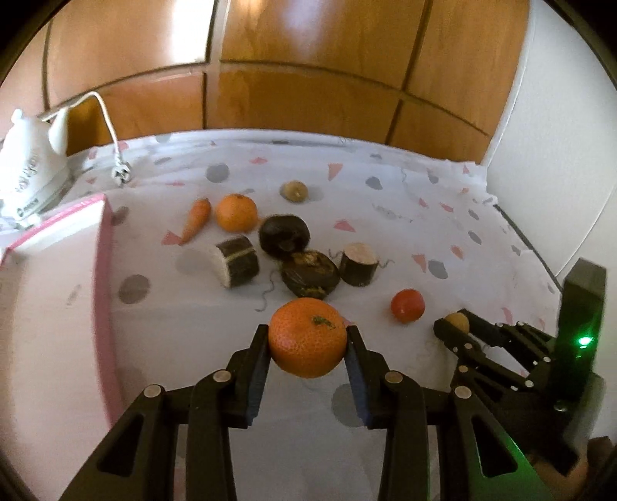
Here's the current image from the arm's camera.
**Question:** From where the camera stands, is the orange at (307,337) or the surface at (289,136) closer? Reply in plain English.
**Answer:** Of the orange at (307,337) and the surface at (289,136), the camera is closer to the orange at (307,337).

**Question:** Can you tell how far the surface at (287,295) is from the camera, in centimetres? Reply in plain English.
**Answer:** Along the camera's viewing axis, the surface at (287,295) is 18.4 centimetres out.

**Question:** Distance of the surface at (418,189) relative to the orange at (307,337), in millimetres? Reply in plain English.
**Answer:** A string stretched from the orange at (307,337) to the surface at (418,189) would measure 376 millimetres.

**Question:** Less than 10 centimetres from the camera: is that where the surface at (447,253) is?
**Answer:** nope

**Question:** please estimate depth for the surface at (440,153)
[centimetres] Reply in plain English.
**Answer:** The estimated depth of the surface at (440,153) from the camera is 50.3 centimetres.

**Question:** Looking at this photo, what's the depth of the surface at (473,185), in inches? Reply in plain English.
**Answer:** In camera coordinates, the surface at (473,185) has a depth of 17.9 inches.

